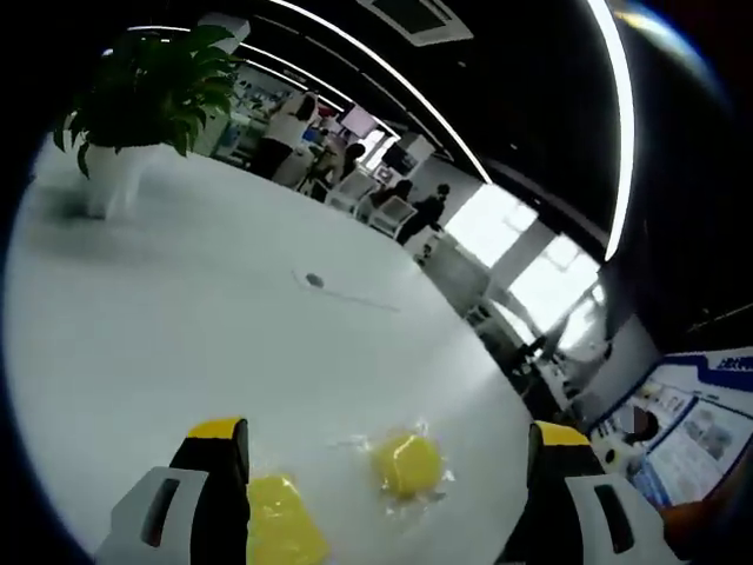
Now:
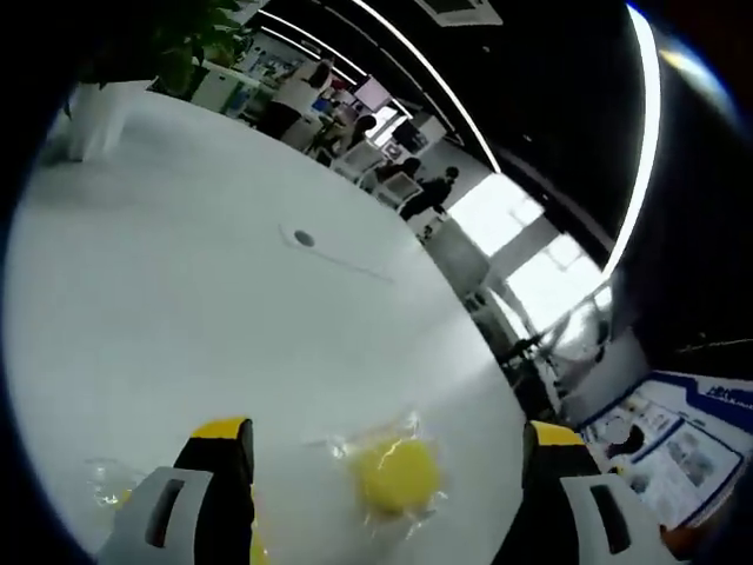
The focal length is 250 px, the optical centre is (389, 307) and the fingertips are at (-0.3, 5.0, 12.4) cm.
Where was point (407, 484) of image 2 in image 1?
[418, 471]
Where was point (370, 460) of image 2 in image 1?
[386, 453]
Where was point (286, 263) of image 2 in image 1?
[303, 304]
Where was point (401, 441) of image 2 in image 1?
[411, 437]
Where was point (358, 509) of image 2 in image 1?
[379, 495]
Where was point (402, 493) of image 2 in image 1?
[414, 479]
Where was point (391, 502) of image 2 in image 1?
[406, 486]
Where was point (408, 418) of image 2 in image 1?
[416, 421]
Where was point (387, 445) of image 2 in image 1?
[400, 440]
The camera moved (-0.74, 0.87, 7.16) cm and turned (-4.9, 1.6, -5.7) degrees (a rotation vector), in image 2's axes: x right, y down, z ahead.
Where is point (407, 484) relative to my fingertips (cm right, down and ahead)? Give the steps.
Match in image 1: (418, 471)
Lens distortion: large, but it mostly cancels out here
With the camera's turn undone = (418, 471) rotated by (4.9, -1.6, 5.7) degrees = (395, 443)
Shift in y = 443 - 484 = -41 px
Pixels from centre = 443 - 307 = 136 px
Depth = (focal length * move down - pixels from centre * move ahead) / shift = (250 * 0.87 - 136 * 7.16) / (-41) = (217.5 - 973.76) / (-41) = -756.26 / (-41) = 18.4 cm
Right of the camera: about 1.6 cm
Down from the camera: about 15.9 cm
From the fingertips = (right, down, depth) - fingertips = (1.6, 15.9, 18.4) - (-0.3, 5.0, 12.4) = (1.9, 10.9, 6.0) cm
Would closing now pinch that exact spot? no
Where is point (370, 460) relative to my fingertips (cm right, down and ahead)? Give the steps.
Match in image 1: (386, 453)
Lens distortion: large, but it mostly cancels out here
With the camera's turn undone = (386, 453) rotated by (4.9, -1.6, 5.7) degrees = (366, 425)
Shift in y = 425 - 460 = -35 px
Pixels from centre = 425 - 307 = 118 px
Depth = (focal length * move down - pixels from centre * move ahead) / shift = (250 * 0.87 - 118 * 7.16) / (-35) = (217.5 - 844.88) / (-35) = -627.38 / (-35) = 17.9 cm
Right of the camera: about -1.6 cm
Down from the camera: about 12.7 cm
From the fingertips = (right, down, depth) - fingertips = (-1.6, 12.7, 17.9) - (-0.3, 5.0, 12.4) = (-1.3, 7.7, 5.5) cm
Would closing now pinch that exact spot? no
